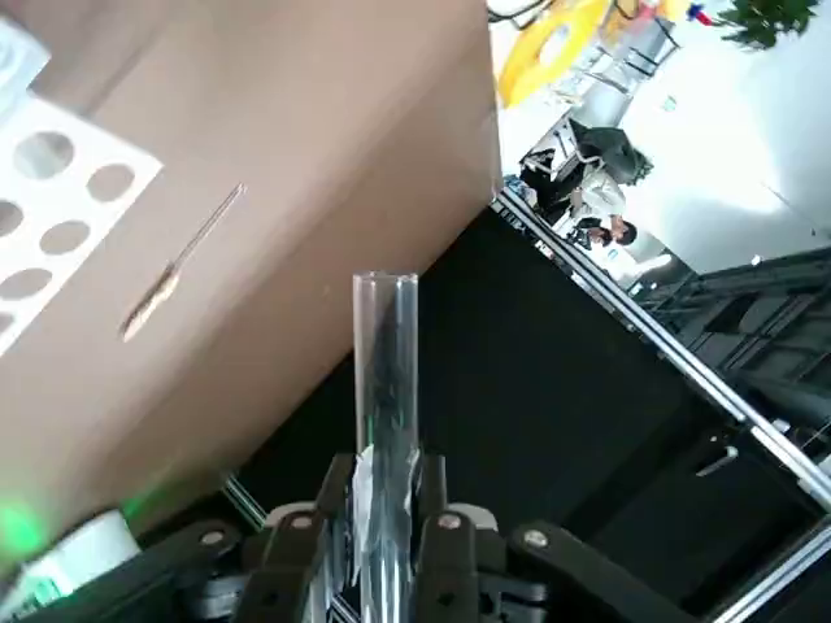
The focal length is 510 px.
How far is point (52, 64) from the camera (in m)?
0.262
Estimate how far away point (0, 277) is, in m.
0.218
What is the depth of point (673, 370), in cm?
128.3
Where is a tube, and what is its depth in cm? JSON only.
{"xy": [384, 299], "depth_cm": 13.5}
